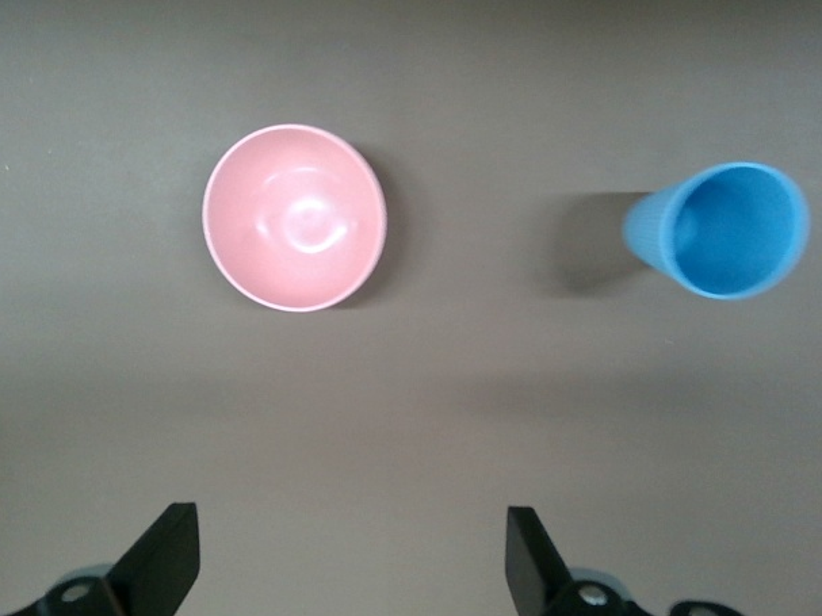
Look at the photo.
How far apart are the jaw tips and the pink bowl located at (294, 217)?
30.8 cm
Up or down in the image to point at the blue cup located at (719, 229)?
up
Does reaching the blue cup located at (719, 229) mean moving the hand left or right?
right
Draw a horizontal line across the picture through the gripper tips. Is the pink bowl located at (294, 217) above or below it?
above
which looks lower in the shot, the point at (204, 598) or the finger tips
the point at (204, 598)
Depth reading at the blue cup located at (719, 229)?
38.7 cm
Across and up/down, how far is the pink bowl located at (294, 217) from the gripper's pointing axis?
6.6 cm left, 11.8 cm up
